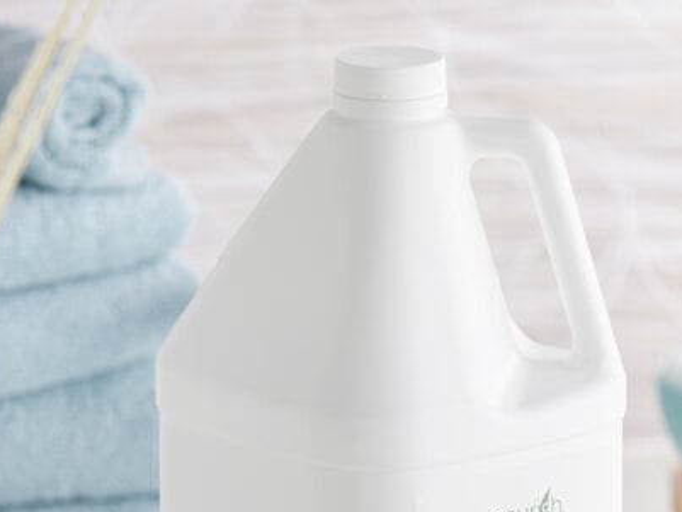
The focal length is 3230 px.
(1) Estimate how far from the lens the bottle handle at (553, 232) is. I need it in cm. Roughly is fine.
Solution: 112
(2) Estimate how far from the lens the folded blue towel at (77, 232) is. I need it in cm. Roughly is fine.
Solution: 143
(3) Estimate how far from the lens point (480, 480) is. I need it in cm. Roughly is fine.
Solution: 109
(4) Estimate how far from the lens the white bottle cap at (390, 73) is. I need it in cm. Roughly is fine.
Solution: 108
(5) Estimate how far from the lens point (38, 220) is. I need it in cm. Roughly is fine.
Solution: 141
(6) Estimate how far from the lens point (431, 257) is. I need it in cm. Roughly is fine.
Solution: 108
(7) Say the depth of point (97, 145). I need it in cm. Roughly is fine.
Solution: 142
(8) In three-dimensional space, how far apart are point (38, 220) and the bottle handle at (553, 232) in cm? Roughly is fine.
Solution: 36
